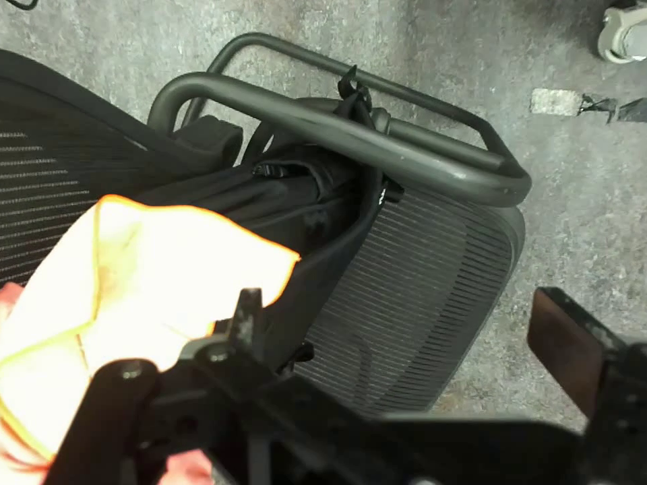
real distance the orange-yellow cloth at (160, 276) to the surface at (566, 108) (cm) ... 104.9
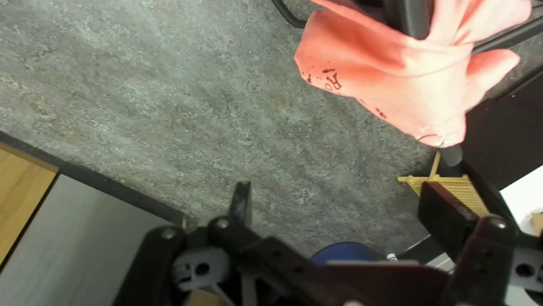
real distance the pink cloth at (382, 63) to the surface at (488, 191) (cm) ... 142.0
